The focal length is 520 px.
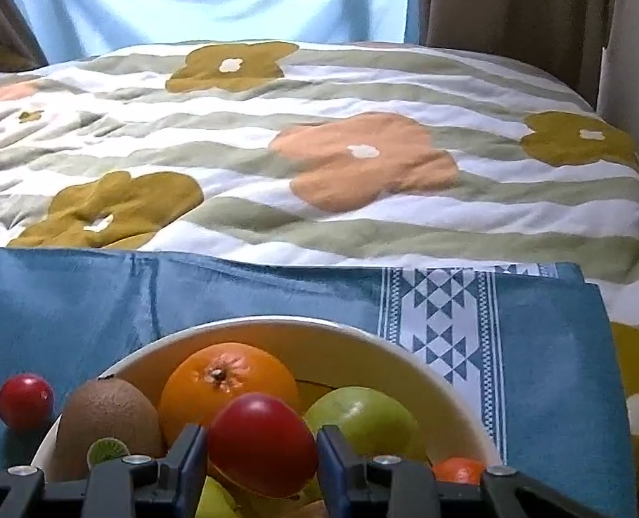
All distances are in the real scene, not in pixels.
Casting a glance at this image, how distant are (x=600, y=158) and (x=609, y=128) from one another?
0.556 ft

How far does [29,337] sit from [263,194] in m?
0.47

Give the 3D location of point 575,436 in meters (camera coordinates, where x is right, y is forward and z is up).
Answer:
(0.129, 0.227, -0.084)

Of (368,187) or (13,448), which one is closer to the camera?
(13,448)

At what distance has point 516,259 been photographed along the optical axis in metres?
0.61

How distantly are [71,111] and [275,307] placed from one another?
90.3cm

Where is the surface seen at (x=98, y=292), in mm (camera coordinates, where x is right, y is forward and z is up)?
(-143, 320, -20)

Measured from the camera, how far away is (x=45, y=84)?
3.516 feet

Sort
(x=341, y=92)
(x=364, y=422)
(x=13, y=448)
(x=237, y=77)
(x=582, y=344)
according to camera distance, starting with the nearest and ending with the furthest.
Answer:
(x=364, y=422) < (x=13, y=448) < (x=582, y=344) < (x=341, y=92) < (x=237, y=77)

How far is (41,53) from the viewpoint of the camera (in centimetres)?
149.0

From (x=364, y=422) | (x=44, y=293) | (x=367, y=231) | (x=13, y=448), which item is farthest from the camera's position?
(x=367, y=231)

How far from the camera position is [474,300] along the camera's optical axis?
0.30m

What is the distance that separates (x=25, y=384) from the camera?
0.23 meters

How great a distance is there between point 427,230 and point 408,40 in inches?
36.17

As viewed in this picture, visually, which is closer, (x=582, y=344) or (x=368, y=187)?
(x=582, y=344)

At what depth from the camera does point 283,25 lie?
1.44 m

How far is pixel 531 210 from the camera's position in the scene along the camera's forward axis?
683 millimetres

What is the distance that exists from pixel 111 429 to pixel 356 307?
0.17 m

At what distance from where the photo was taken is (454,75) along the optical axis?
101.4 centimetres

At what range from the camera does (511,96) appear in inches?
38.15

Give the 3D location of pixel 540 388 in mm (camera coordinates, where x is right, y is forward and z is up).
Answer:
(118, 252, -65)

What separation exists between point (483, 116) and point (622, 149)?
26.1 centimetres

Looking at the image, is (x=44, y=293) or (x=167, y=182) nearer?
(x=44, y=293)
